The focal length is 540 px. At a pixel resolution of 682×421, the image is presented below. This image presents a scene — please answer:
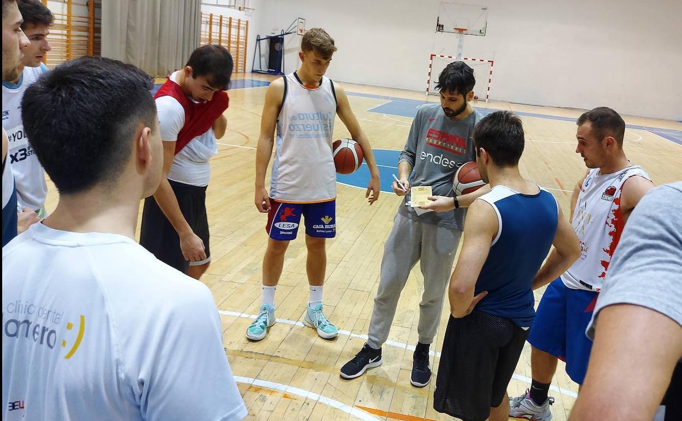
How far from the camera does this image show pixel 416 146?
3498mm

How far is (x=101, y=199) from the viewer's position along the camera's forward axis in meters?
1.06

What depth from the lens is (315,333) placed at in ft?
12.3

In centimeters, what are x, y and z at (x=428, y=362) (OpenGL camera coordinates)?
(54, -95, -336)

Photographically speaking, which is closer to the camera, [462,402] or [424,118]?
[462,402]

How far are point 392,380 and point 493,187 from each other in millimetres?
1544

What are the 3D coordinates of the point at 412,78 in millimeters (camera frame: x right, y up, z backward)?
(3192, 5863, -23969)

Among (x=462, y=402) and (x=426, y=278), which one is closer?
(x=462, y=402)

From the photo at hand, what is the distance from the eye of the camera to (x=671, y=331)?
0.64 meters

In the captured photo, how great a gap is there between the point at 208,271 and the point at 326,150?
5.39ft

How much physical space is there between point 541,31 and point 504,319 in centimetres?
2254

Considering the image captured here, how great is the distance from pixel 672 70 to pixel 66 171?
25.5 metres

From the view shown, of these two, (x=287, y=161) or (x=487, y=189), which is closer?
(x=487, y=189)

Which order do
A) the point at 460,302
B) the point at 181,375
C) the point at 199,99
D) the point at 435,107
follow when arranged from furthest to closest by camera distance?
1. the point at 435,107
2. the point at 199,99
3. the point at 460,302
4. the point at 181,375

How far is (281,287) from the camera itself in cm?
442

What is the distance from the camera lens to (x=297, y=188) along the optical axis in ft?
11.6

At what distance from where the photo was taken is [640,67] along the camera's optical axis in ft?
71.6

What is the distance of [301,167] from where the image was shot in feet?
11.5

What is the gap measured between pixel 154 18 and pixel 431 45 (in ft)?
39.1

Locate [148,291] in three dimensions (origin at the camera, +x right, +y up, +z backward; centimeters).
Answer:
(-34, -14, -94)

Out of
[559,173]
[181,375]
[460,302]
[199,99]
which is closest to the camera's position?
[181,375]

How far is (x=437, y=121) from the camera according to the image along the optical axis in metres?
3.26

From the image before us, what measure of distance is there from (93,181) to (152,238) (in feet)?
6.66
